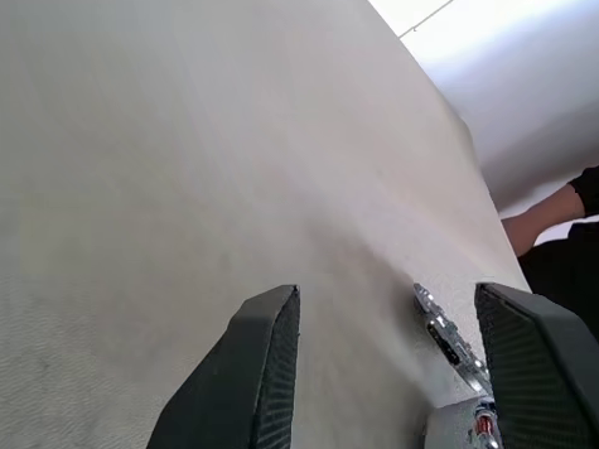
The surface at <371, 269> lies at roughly 28 centimeters from the camera.
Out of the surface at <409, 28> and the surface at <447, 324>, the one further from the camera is the surface at <409, 28>.
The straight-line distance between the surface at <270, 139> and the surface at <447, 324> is 14 centimeters.
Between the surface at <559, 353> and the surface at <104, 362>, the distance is 11 centimeters.
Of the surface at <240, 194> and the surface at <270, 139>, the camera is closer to the surface at <240, 194>.
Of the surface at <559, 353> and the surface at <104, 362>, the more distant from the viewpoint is the surface at <104, 362>.
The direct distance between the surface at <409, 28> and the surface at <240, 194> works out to 57 centimeters.
